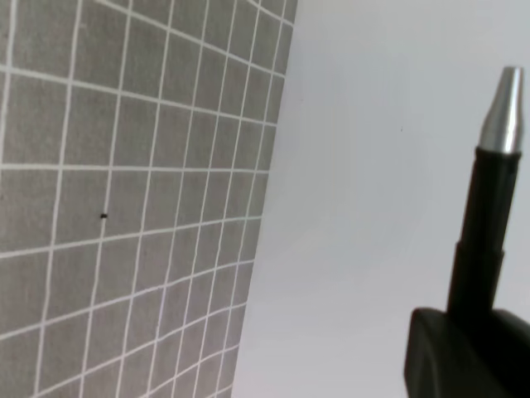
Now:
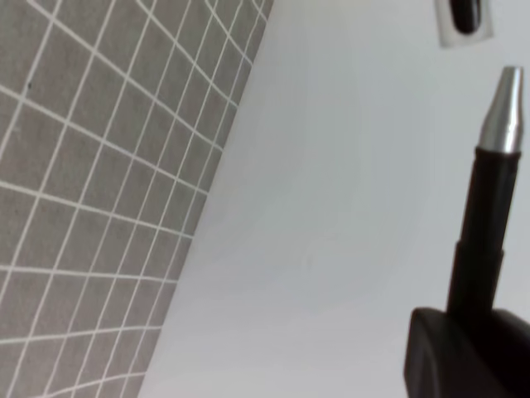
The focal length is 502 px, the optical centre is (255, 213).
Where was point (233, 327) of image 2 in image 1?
[332, 207]
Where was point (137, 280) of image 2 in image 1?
[231, 176]
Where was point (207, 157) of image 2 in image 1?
[278, 38]
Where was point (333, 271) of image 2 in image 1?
[430, 133]
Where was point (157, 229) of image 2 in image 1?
[241, 123]
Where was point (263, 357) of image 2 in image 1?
[366, 232]
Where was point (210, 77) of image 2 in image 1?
out of view
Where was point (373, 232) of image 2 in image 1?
[471, 82]
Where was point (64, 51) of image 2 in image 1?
out of view
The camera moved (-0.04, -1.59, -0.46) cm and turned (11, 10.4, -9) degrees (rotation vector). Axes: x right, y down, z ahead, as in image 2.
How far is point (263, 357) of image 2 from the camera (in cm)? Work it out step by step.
Match in image 1: (366, 232)
Lens distortion: small
With the camera's turn undone = (366, 232) rotated by (-11, -10.4, 9) degrees = (263, 339)
Parallax in y = 339 - 357 = -18 px
Pixels from centre = 339 - 213 = 126 px
Depth = (focal length * move down - pixels from centre * move ahead) / parallax = (502 * (-1.59) - 126 * (-0.46)) / (-18) = (-798.18 - (-57.96)) / (-18) = -740.22 / (-18) = 41.1 cm
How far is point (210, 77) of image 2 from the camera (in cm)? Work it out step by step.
Match in image 1: out of view, so can't triangulate
Depth by eye ≈ 46.7 cm
